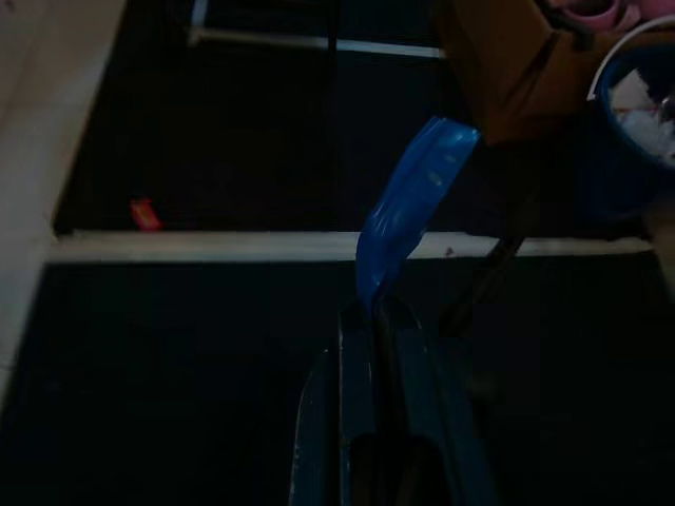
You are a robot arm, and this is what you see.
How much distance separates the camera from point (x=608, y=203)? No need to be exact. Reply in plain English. Maybe 856 mm.
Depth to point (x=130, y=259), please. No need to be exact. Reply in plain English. Roughly 817 mm from the viewpoint.
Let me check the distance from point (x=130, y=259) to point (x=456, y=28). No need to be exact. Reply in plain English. Approximately 924 mm.
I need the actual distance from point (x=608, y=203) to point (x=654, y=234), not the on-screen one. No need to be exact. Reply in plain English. Roughly 198 mm.
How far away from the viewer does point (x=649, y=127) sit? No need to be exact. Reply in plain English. 741 mm from the camera.
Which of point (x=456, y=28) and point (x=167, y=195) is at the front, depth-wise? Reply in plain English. Point (x=167, y=195), I think.
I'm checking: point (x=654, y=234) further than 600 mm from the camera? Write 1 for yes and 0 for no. 1
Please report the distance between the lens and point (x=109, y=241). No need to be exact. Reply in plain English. Point (x=109, y=241) sits about 831 mm away.
